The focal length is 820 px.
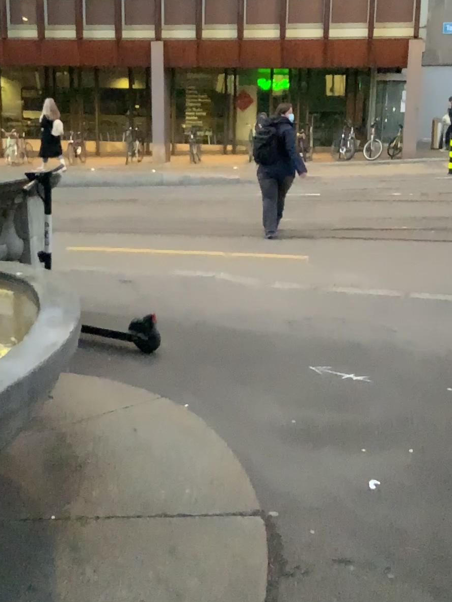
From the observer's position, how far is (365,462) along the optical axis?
364 centimetres

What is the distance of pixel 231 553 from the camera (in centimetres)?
291

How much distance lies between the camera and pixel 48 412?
13.5ft

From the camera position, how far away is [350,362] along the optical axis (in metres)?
4.90

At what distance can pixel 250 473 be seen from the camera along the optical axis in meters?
3.53

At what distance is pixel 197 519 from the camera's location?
314 centimetres

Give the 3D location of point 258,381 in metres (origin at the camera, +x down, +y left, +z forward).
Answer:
(0.45, -0.18, 4.59)

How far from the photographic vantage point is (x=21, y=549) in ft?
9.48

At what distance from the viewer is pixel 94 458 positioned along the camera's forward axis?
11.9ft

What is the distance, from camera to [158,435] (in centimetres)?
389
